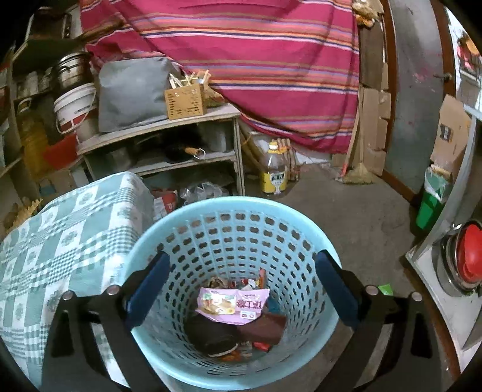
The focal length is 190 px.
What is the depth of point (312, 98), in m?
1.00
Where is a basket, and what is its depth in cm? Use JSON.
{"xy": [233, 236], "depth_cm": 30.8}
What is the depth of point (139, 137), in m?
0.79
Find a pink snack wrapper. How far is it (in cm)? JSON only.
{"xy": [223, 305], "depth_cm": 27.2}
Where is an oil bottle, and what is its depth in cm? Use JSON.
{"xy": [273, 178], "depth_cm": 102.4}
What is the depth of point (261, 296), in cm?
28.0
